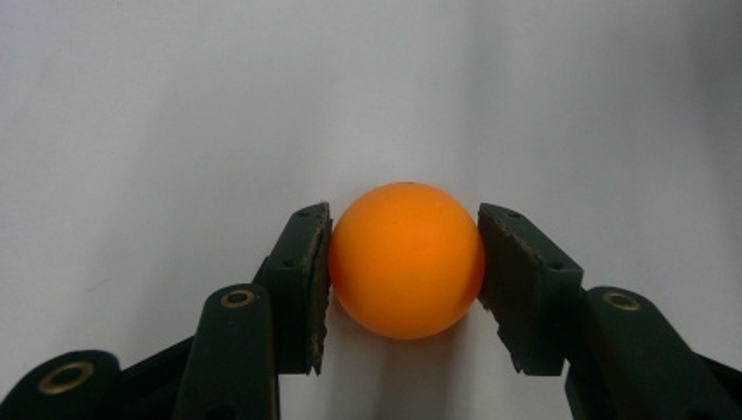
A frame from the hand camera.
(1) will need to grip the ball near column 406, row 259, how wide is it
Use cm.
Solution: Roughly 3.4 cm
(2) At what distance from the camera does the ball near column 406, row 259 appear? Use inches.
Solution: Roughly 2.9 in
